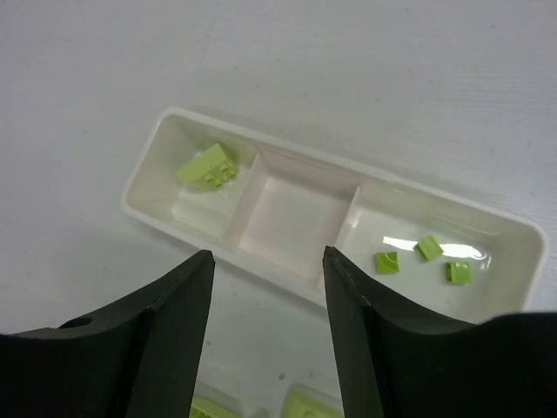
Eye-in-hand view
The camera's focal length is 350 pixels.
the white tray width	9.7 centimeters
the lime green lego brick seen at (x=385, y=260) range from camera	26.7 centimeters
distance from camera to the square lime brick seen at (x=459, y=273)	24.8 centimeters
